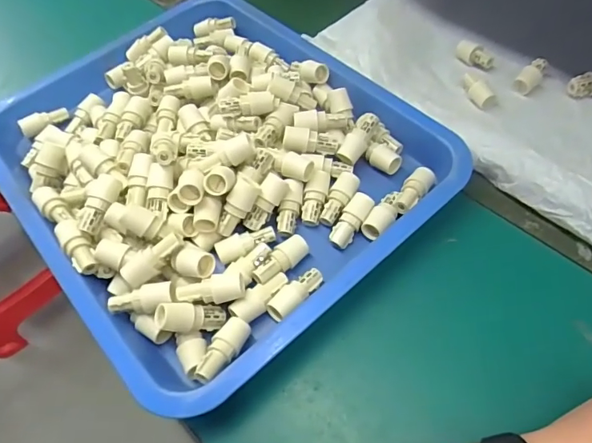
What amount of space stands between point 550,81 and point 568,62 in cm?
3.6

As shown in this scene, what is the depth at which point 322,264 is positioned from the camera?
1.350 ft

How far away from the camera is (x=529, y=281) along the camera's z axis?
37.3cm

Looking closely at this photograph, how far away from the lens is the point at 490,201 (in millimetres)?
428

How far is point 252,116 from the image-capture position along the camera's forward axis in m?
0.457

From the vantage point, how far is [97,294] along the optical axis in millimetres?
400

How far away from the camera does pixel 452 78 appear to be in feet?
1.698

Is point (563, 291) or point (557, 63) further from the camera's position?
point (557, 63)

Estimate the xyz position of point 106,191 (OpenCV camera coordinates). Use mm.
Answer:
(-161, -26, 416)

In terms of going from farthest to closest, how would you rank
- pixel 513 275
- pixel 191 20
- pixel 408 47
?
pixel 191 20 > pixel 408 47 > pixel 513 275

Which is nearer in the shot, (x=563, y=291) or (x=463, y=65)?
(x=563, y=291)

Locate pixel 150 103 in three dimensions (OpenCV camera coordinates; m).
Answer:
(-0.152, -0.124, 0.506)

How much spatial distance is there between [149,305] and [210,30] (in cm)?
37.8

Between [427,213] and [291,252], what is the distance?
118mm

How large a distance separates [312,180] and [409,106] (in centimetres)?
12.7

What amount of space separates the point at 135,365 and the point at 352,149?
259 millimetres

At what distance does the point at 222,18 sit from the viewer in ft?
1.973

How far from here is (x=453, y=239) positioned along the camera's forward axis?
1.346 ft

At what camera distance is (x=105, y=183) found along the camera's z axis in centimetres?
42.1

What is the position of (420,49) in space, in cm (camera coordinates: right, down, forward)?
(14.5, -20.1, 54.3)

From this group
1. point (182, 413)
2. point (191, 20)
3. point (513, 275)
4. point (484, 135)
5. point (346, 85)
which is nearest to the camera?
point (182, 413)

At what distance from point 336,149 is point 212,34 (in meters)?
0.261

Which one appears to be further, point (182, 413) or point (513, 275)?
point (513, 275)
